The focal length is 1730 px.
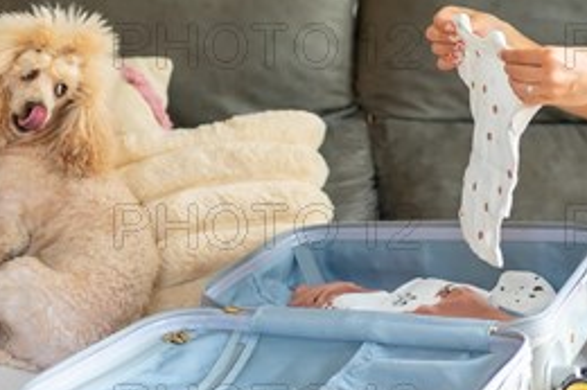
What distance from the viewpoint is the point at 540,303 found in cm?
218

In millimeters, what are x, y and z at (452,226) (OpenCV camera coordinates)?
(223, 44, 2417)

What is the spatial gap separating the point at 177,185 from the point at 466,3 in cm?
56

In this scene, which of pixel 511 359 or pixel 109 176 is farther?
pixel 109 176

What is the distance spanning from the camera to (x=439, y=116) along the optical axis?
2.72 meters

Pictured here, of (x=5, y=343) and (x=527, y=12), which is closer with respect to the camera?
(x=5, y=343)

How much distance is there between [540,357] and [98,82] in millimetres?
760

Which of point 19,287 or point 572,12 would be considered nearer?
point 19,287

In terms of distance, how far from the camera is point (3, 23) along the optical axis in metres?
2.39

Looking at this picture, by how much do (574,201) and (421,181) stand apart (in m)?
0.24

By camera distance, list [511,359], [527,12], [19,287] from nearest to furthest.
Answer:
[511,359]
[19,287]
[527,12]

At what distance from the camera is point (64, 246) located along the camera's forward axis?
2.32 meters

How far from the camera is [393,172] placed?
2.71 metres

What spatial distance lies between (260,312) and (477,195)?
0.31m

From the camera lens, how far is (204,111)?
2673 mm

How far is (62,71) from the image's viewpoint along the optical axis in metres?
2.36

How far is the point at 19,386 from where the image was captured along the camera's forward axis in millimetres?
2164

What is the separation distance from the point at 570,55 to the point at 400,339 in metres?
0.40

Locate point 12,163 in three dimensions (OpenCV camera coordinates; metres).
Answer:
(-0.38, -0.04, 2.37)

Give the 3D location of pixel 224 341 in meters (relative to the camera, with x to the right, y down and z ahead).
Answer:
(-0.08, 0.18, 2.08)

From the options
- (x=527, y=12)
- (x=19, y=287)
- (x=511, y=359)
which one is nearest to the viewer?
(x=511, y=359)

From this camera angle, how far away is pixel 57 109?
2374 mm

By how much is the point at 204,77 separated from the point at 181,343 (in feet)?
2.37
